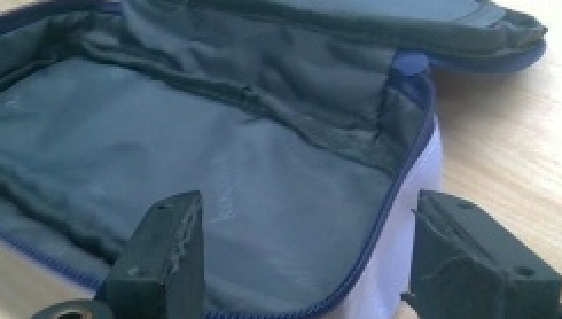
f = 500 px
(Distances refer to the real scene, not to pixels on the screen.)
Q: How far does the point at (125,10) sit from the point at (533,49)?
A: 19.4 cm
Q: depth of the point at (14,33)
A: 23.9 cm
Q: Give me the range from the camera to the point at (49,67).
A: 25.6 cm
Q: Estimate the camera's range to the point at (125,10).
A: 26.4 cm
Q: quick q: the point at (294,129) under 10 cm from the cam? Yes or no?
A: No
Q: Tell which is farther away: the point at (301,8) or the point at (377,230).
A: The point at (301,8)
Q: Distance of the point at (533,49) from the lens?
A: 20.4 cm
